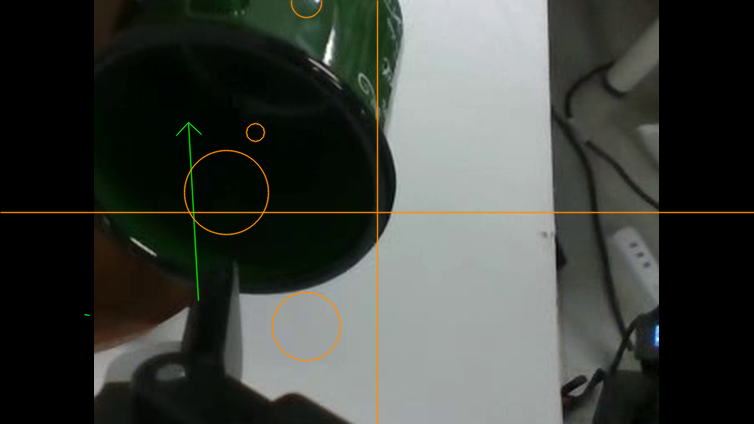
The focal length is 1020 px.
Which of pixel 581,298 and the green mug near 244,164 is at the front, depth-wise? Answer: the green mug near 244,164
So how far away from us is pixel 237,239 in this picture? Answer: about 31.5 centimeters
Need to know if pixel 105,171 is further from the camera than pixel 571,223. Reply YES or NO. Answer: NO
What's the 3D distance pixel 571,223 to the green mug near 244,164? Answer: about 100.2 centimeters
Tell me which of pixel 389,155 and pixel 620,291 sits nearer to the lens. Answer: pixel 389,155
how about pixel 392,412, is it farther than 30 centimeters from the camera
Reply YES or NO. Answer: YES
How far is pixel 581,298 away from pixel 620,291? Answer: about 5.1 centimeters
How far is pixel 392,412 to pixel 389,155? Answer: about 14.6 centimeters
